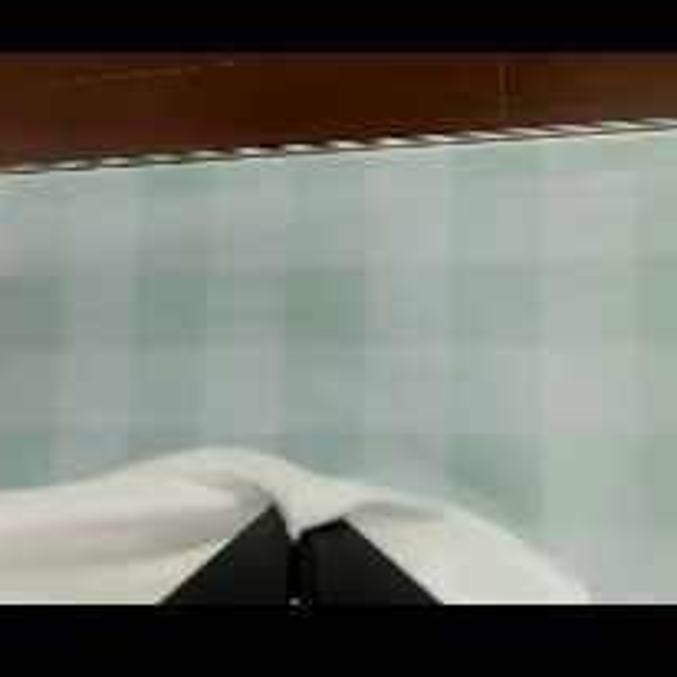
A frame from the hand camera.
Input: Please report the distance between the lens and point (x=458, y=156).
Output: Around 14.1 inches.
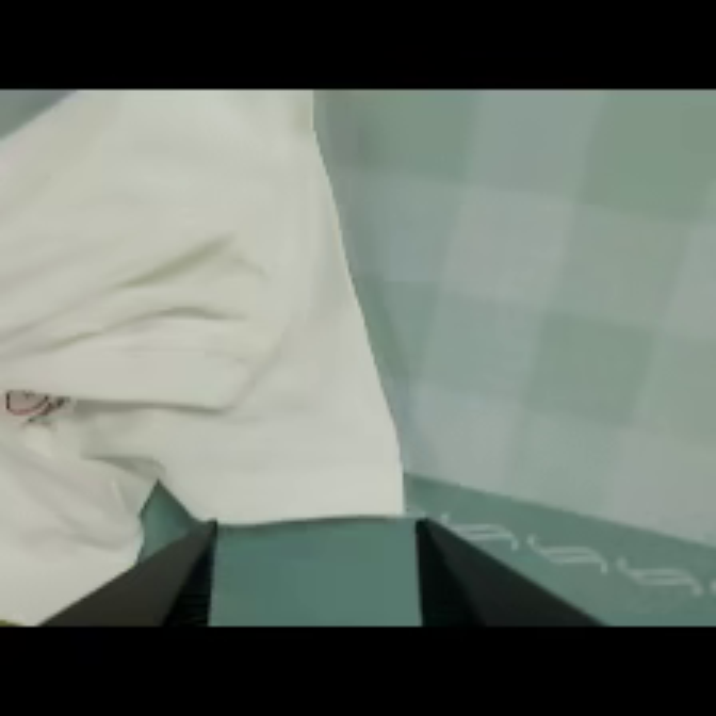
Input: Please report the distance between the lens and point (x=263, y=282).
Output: Around 11.8 inches.
